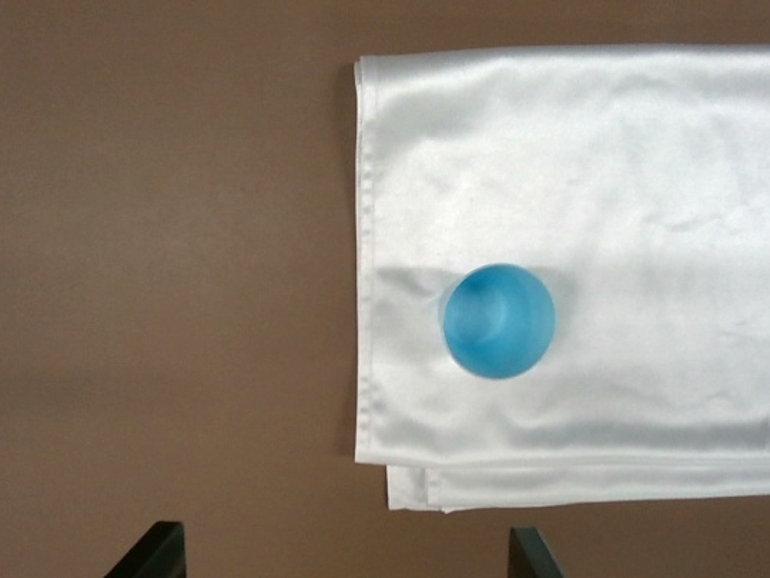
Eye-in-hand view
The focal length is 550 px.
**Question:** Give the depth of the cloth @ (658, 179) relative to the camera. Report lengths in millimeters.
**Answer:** Close to 427 millimeters.

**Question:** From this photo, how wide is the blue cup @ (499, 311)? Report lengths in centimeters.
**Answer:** Maybe 7.8 centimeters.

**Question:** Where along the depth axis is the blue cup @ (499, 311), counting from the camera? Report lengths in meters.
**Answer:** It's about 0.365 meters away.

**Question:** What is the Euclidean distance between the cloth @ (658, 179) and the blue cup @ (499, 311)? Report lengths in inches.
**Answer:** 7.2 inches or so.

